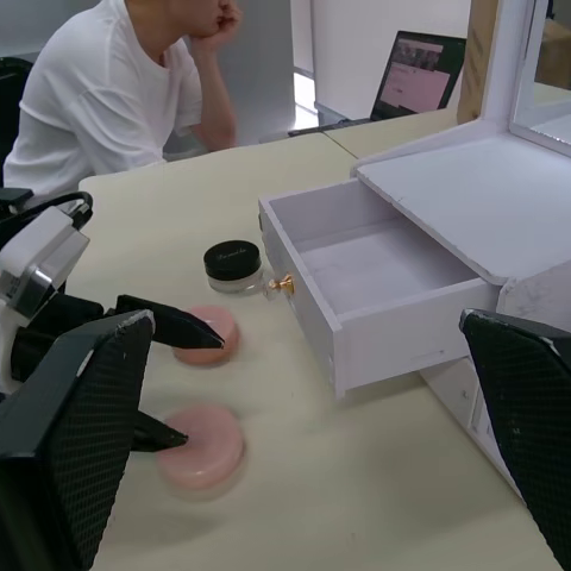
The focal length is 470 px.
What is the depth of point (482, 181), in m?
0.296
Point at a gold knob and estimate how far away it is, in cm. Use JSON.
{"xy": [287, 284], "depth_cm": 28.2}
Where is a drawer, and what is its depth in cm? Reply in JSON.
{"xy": [332, 246], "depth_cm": 35.0}
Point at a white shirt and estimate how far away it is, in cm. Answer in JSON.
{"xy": [102, 107], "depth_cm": 88.1}
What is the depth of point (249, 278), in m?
0.433
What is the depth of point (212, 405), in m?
0.327
